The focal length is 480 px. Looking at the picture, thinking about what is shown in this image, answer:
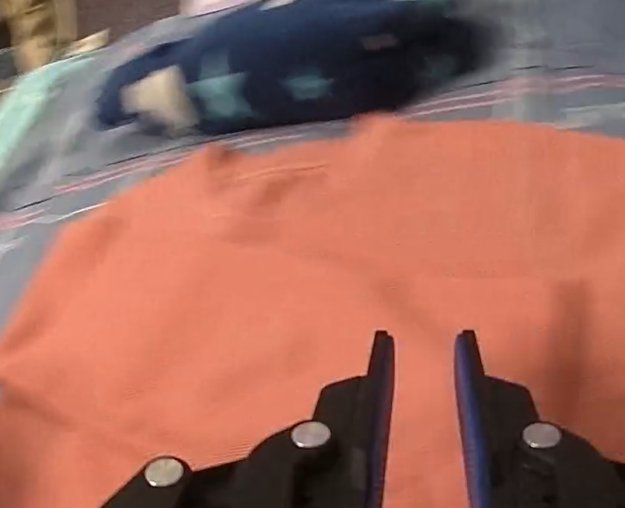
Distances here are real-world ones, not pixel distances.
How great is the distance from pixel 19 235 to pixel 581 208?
596 mm

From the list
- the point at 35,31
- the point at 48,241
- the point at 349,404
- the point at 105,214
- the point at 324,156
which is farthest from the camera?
the point at 35,31

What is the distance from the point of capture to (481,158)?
0.737 feet

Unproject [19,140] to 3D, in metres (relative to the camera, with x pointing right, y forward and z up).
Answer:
(-0.478, 0.640, 0.164)

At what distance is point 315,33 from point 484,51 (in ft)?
0.591

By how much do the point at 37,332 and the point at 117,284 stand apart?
83 millimetres

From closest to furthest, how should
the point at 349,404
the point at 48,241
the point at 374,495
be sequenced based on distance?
1. the point at 374,495
2. the point at 349,404
3. the point at 48,241

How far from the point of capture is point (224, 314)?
0.238m

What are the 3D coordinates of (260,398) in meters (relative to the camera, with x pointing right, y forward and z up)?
(-0.024, 0.200, -0.062)

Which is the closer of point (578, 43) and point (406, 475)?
point (406, 475)

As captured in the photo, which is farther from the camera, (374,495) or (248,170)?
(248,170)

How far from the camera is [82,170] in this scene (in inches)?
19.38

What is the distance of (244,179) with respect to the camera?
29.8cm

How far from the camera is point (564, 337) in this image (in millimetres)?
153

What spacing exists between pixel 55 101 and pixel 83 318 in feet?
1.786

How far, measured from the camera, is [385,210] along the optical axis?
0.233 m

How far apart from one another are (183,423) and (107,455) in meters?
0.050

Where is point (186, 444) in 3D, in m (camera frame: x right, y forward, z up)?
(-0.060, 0.198, -0.084)

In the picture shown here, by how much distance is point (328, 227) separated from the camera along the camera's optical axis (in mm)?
244

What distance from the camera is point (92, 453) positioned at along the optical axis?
0.214 m

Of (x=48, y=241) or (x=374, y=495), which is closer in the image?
(x=374, y=495)

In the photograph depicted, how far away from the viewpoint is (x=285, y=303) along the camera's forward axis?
0.226 m

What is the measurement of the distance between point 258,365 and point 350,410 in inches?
4.84
